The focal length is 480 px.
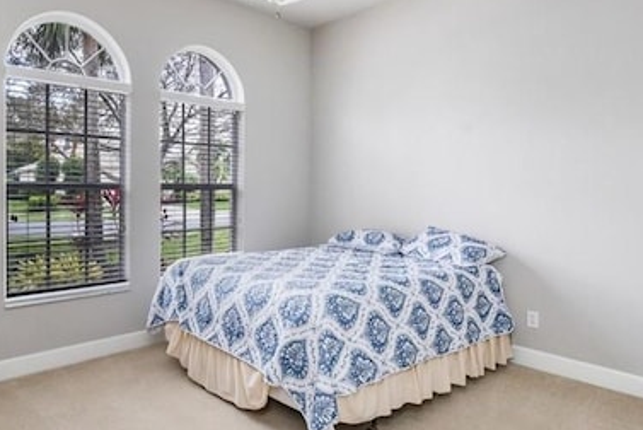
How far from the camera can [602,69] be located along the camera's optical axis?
343 centimetres

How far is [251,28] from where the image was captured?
14.4 feet

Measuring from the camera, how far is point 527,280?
3.76 meters

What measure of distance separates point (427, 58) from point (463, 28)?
35cm

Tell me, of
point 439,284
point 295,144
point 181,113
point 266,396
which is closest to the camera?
point 266,396

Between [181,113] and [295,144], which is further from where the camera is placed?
[295,144]

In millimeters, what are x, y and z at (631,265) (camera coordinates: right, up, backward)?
(1850, -295, -3363)

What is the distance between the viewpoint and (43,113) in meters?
3.00

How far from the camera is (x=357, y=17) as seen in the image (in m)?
4.65

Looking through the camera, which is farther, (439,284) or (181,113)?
(181,113)

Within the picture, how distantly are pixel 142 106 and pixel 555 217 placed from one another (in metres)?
3.07

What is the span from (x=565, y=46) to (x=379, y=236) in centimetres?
186

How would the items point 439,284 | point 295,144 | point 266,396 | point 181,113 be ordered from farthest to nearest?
point 295,144
point 181,113
point 439,284
point 266,396

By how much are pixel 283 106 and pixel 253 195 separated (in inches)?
38.6

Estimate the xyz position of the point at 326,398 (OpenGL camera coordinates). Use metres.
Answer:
(0.00, -0.85, -2.33)

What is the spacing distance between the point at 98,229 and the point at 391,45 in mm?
3001

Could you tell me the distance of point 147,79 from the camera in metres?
3.53

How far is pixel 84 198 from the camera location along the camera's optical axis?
3.25 m

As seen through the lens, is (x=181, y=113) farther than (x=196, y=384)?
Yes

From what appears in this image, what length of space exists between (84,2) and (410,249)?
306 cm

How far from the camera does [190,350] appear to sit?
311 centimetres

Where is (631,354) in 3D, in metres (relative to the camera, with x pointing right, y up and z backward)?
(1.85, -0.84, -3.38)

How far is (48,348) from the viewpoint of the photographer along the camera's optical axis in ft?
10.0
